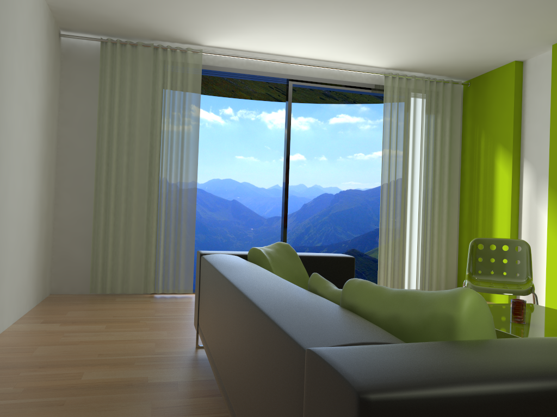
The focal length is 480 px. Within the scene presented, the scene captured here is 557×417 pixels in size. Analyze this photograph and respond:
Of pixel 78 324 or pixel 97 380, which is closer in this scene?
pixel 97 380

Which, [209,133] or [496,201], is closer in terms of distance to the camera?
[496,201]

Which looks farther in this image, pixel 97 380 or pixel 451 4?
pixel 451 4

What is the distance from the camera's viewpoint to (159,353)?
2.95 metres

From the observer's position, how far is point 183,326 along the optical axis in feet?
12.1

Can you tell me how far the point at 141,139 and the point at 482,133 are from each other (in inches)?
152

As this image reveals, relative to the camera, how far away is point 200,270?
2.89 meters

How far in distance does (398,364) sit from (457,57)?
5047 millimetres

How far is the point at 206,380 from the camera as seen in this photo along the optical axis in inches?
98.3

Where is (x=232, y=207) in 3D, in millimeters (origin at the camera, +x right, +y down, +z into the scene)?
(-1101, -20, 11550)

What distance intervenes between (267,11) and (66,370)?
3.20 m

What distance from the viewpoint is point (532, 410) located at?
72 centimetres

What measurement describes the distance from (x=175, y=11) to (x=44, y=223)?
227cm

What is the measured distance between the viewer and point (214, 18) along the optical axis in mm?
4352

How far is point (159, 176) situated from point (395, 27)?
8.95 feet

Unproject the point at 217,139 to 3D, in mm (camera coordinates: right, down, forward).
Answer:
(-1442, -1636, 11467)

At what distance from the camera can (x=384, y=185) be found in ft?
18.5

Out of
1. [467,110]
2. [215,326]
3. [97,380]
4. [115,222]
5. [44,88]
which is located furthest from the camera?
[467,110]

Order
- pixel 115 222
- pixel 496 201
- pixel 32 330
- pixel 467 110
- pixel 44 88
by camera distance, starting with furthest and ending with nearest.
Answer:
pixel 467 110 > pixel 496 201 > pixel 115 222 > pixel 44 88 > pixel 32 330

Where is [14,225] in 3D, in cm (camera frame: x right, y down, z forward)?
(-191, 12, 350)

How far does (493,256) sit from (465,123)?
260cm

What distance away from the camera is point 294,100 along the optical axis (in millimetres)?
11824

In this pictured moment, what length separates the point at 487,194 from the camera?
5523mm
